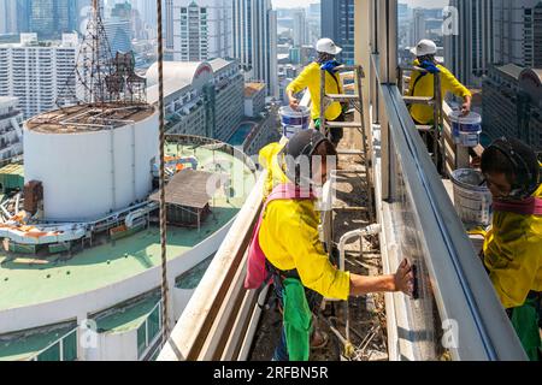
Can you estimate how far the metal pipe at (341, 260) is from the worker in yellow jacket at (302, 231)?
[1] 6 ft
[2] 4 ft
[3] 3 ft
2
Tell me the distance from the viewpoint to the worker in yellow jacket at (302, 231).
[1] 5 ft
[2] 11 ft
2
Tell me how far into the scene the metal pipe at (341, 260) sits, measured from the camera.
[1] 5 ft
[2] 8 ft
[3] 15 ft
3
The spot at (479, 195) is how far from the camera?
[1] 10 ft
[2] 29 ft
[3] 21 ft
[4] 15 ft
1
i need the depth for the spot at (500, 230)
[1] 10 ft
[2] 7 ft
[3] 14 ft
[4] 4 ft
1
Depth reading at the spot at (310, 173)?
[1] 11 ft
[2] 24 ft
1
